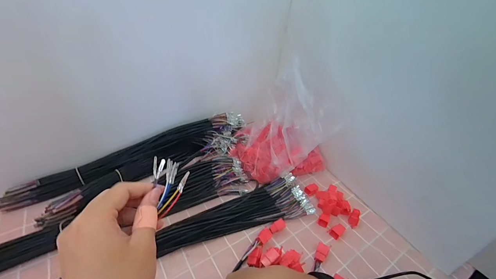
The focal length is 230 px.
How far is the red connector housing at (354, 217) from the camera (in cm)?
47.7
